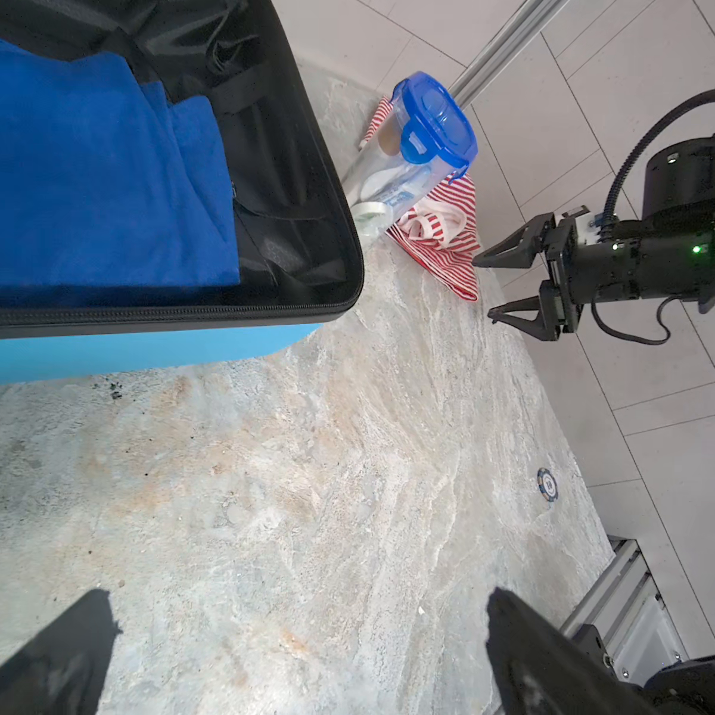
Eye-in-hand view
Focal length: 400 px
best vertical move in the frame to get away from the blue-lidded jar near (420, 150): down
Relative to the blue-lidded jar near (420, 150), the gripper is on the left.
